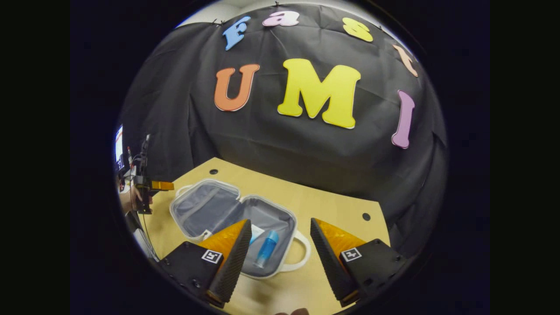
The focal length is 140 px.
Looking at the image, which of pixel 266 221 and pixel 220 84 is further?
pixel 220 84

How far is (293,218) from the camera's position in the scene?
42.7cm

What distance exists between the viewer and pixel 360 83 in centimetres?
45.0

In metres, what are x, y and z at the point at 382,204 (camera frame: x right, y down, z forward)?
(0.633, 0.314, 0.656)

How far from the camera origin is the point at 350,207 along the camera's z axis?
567 mm

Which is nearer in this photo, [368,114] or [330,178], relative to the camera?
[368,114]

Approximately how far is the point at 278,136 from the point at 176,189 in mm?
620

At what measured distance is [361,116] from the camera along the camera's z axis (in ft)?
1.691

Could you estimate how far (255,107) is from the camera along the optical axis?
0.696m

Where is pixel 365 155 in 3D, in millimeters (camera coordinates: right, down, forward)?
(404, -27, 576)

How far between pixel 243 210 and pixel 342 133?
1.842 ft

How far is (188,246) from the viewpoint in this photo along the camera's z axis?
6.3 cm

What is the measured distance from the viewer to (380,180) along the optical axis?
23.64 inches

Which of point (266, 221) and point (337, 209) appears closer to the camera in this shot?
point (266, 221)

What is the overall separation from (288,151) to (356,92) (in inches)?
18.70

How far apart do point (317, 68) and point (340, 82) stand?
0.137m

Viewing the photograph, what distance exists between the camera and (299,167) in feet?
2.395
